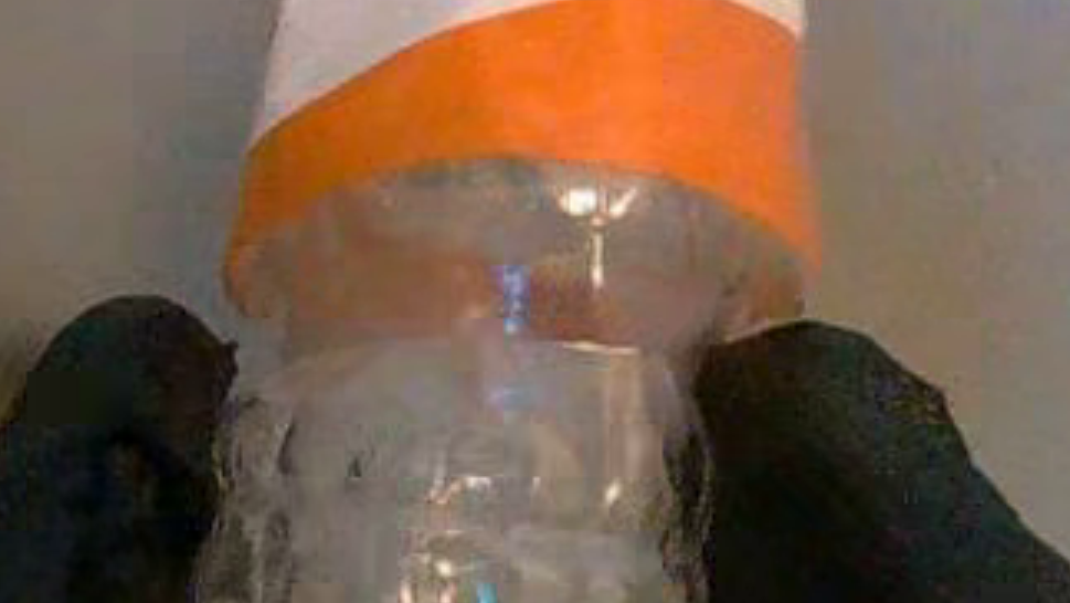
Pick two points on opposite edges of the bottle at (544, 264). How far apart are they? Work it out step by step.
True span ≈ 3.8 cm
Edge pixels: (229, 249), (799, 277)
Span in pixels = √((799 − 229)² + (277 − 249)²) = 571 px
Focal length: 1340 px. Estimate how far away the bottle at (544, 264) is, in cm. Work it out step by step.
Distance from the camera = focal length × true span / span in pixels = 1340 × 3.8 / 571 = 8.9 cm
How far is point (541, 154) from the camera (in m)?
0.081
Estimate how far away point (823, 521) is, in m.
0.072
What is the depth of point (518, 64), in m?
0.083
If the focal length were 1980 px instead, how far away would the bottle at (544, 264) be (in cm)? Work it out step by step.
Distance from the camera = focal length × true span / span in pixels = 1980 × 3.8 / 571 = 13.2 cm
